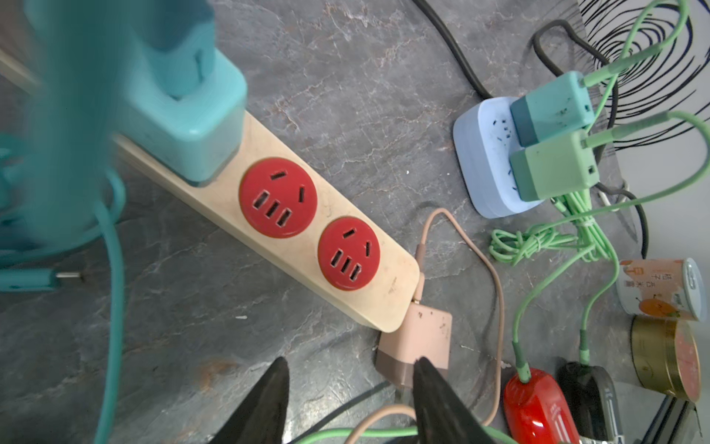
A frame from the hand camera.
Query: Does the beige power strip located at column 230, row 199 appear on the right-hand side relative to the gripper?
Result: No.
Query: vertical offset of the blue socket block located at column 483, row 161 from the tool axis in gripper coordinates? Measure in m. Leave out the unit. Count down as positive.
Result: -0.039
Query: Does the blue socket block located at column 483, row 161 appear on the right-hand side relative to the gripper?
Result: Yes.
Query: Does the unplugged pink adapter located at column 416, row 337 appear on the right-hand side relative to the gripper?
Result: Yes.
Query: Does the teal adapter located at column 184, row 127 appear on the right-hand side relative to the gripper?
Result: No.
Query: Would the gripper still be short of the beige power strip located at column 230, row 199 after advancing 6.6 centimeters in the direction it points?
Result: No.
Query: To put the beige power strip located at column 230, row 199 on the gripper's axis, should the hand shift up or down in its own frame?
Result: up
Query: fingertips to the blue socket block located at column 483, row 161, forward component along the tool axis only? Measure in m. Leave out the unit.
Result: 0.145
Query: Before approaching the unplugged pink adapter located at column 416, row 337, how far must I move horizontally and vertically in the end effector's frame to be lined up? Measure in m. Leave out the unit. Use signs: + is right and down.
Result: [0.038, 0.035]
